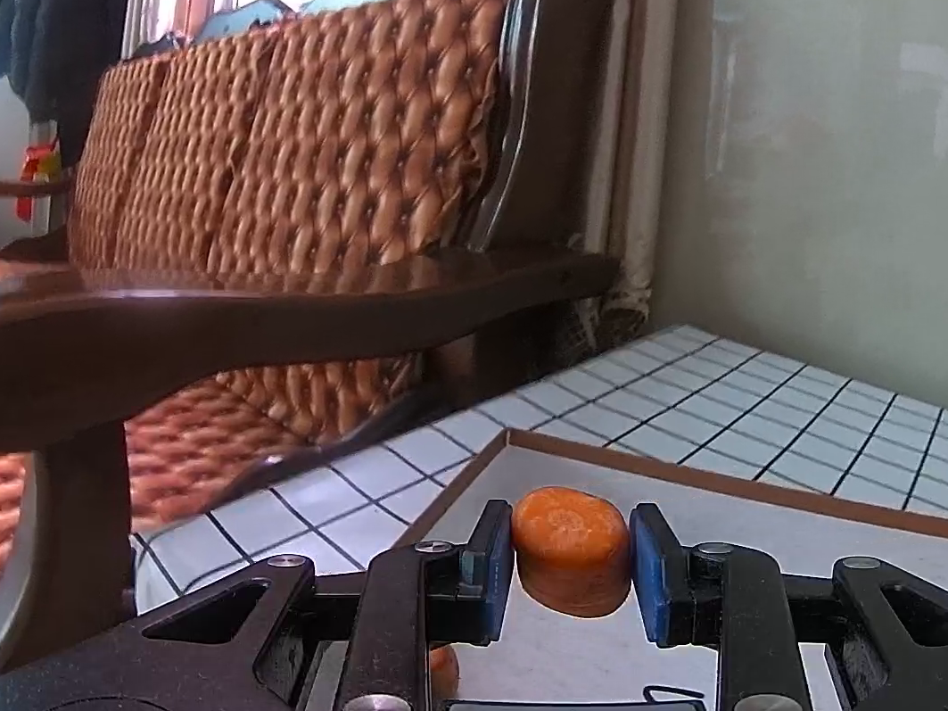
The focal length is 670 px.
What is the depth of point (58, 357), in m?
0.261
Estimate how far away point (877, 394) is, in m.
0.564
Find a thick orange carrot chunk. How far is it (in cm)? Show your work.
Location: (572, 537)
Edge pixels: (571, 488), (571, 615)
Span in pixels = 615 - 488 = 127 px
Physical span: about 2.7 cm
Distance from the camera = focal length * physical span / span in pixels = 670 * 2.7 / 127 = 14.2 cm
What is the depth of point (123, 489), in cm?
33.3
